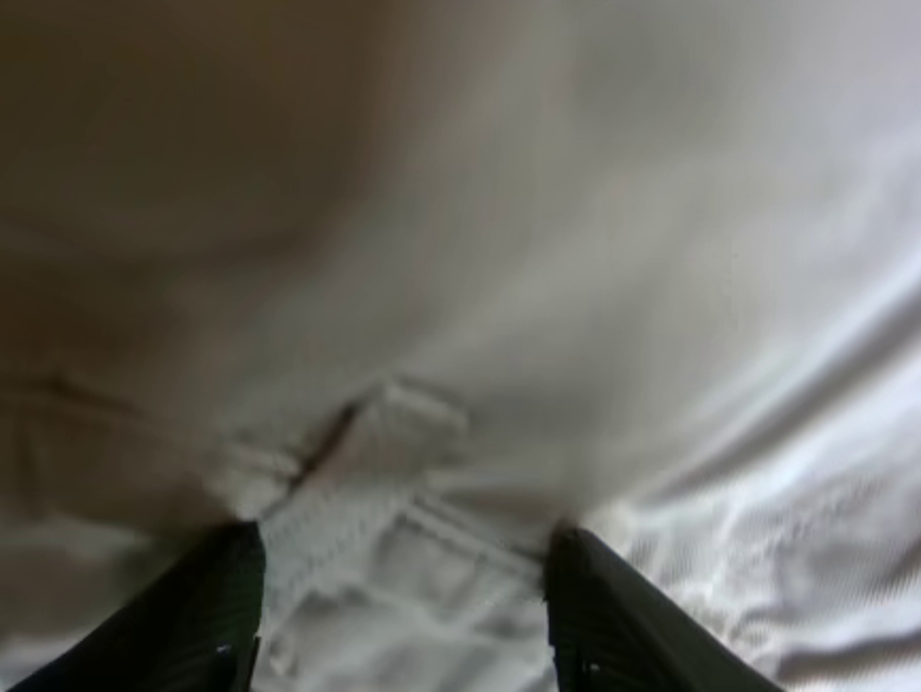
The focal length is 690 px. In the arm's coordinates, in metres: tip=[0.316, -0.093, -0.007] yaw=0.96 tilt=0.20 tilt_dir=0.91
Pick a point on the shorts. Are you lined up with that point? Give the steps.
Shorts: at (683, 245)
Where the gripper would land: (392, 515)
Error right in the picture ≈ 0.039 m
Error up in the picture ≈ 0.040 m
Picture right, in the arm's axes = (cos(yaw), sin(yaw)) = (cos(0.96), sin(0.96)) = (0.574, 0.819)
Picture up, in the arm's axes = (-sin(yaw), cos(yaw)) = (-0.819, 0.574)
Move = error right × picture right + error up × picture up = 0.039 × (0.574, 0.819) + 0.040 × (-0.819, 0.574) = (-0.010, 0.055) m
Target = tip + move = (0.316, -0.093) + (-0.010, 0.055) = (0.306, -0.038) m
Distance to move = √((-0.010)² + 0.055²) = 0.056 m
Lined up (within 0.02 m)? 0.056 ≥ 0.02, so no
